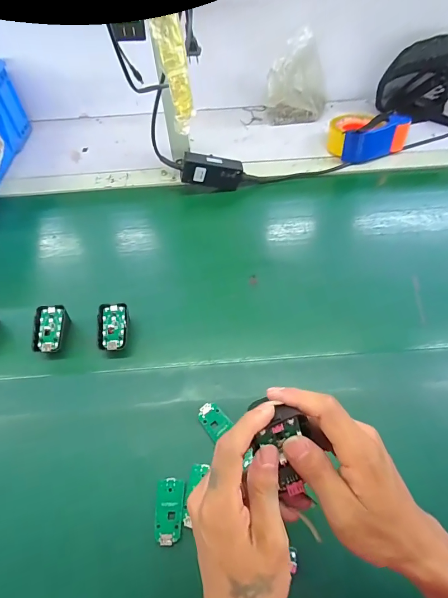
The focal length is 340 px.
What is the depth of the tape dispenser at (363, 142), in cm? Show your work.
Edges: (327, 137), (407, 137)
Real size ≈ 16.9 cm
Size in pixels = 407 − 327 = 80 px
Distance = focal length × real size ÷ size in pixels = 340 × 16.9 ÷ 80 = 71.8 cm
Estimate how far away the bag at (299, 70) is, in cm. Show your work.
Edges: (301, 28), (309, 122)
Real size ≈ 20.8 cm
Size in pixels = √((309 − 301)² + (122 − 28)²) = 94 px
Distance = focal length × real size ÷ size in pixels = 340 × 20.8 ÷ 94 = 75.2 cm
